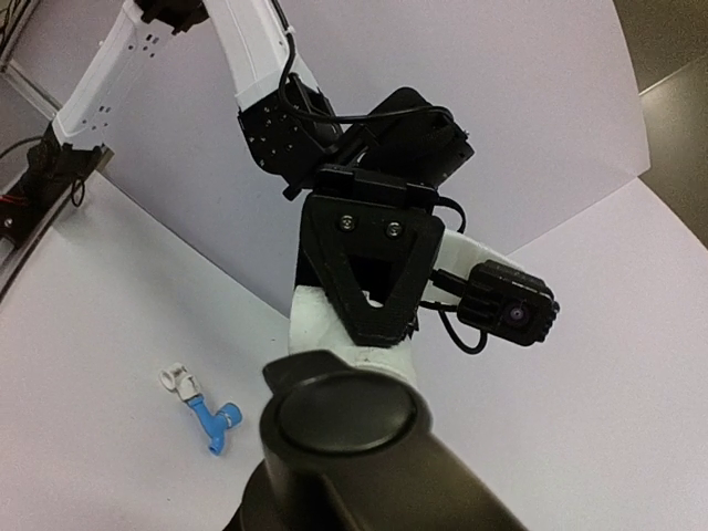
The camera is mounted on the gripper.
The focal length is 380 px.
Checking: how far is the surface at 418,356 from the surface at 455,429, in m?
About 0.208 m.
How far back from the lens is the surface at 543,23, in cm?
Roughly 51.0 cm from the viewpoint.
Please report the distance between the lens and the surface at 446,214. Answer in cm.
The camera is 77.6 cm from the surface at 446,214.
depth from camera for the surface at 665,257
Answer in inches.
Roughly 23.6 in.
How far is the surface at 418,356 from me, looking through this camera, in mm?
That's 875 mm.
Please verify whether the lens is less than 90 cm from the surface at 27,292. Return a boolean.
true
